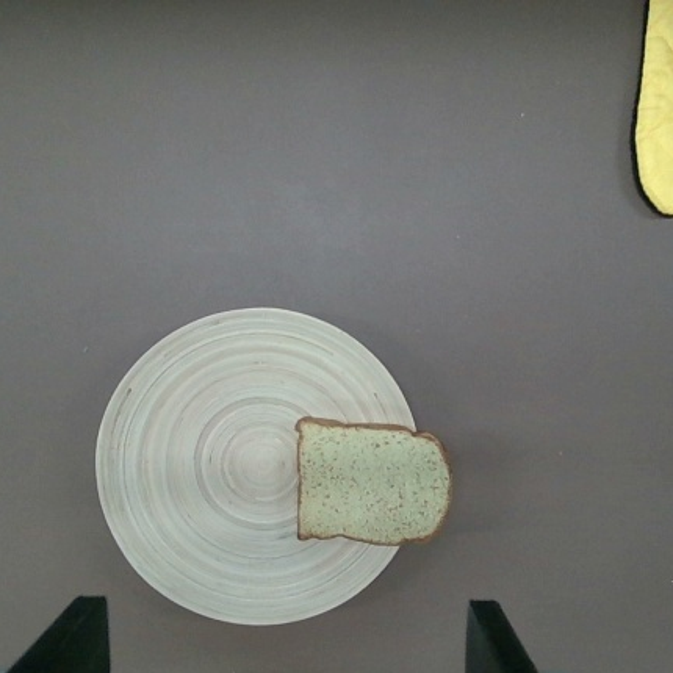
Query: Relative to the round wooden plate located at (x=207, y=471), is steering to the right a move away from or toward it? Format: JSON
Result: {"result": "away from"}
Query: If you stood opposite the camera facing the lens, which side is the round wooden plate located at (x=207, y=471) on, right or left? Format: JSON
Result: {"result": "right"}
